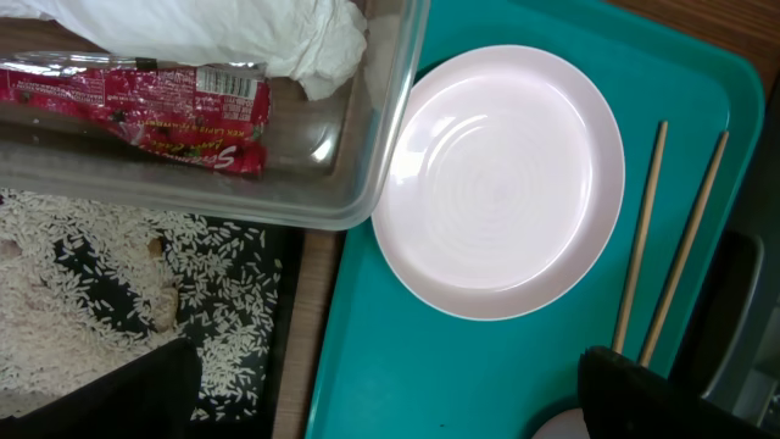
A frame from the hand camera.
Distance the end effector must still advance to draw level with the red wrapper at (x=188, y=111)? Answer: I'd say 159 mm.
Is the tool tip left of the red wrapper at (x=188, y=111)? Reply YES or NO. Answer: NO
